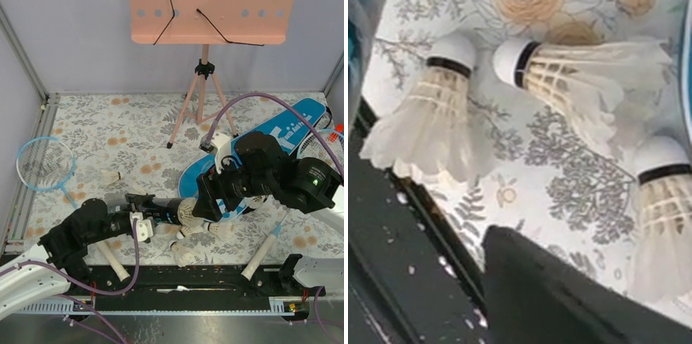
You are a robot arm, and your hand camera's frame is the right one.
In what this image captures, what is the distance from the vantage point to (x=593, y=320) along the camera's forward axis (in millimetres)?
99

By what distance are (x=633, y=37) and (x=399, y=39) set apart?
13.0 centimetres

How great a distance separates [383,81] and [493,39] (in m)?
0.07

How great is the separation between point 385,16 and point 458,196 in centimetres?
11.6

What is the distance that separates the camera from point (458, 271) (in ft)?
1.49

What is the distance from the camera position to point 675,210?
15.69 inches

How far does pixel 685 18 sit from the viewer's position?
40.6 cm

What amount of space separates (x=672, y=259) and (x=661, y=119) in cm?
8.4

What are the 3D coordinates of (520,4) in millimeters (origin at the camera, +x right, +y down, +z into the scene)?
(-2, -94, 436)

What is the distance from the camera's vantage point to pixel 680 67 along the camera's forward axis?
413mm

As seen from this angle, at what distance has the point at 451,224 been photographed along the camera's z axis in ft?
1.48

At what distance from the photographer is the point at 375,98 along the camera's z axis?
0.45m

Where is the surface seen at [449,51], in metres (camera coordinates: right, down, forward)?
(-0.039, -0.066, 0.419)

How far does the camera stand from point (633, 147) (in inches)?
16.82

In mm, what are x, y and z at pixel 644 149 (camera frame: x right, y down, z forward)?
(60, -12, 420)

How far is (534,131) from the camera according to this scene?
0.44 metres
